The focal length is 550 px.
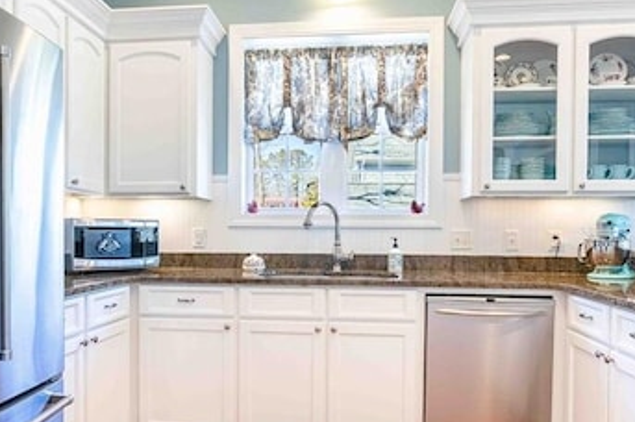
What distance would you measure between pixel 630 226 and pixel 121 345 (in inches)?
106

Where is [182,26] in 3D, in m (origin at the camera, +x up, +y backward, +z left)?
(0.99, -3.03, 0.74)

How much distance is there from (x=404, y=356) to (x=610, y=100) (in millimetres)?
1692

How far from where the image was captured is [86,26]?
9.34 feet

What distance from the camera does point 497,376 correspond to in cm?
257

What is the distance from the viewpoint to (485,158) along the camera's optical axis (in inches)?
116

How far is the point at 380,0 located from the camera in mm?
3266

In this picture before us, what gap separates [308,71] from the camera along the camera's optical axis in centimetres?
327

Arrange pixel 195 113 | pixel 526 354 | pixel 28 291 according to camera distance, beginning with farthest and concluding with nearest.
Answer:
pixel 195 113 → pixel 526 354 → pixel 28 291

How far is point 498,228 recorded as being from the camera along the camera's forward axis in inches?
126

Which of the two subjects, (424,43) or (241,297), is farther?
(424,43)

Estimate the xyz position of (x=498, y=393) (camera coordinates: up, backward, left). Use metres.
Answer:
(-0.85, -2.56, -0.84)

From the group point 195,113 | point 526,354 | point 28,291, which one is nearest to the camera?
point 28,291

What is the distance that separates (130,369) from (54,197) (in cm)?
133

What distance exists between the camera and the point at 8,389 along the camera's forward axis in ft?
4.62

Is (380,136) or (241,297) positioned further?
(380,136)

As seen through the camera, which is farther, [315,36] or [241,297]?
[315,36]

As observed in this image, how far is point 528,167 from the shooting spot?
2955mm

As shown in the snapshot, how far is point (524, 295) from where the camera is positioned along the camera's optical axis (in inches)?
102

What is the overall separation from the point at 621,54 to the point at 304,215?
1.86 metres

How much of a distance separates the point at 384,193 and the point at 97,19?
6.06ft

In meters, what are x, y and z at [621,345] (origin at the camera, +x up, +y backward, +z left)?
(-0.49, -2.02, -1.09)

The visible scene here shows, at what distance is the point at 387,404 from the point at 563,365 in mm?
817
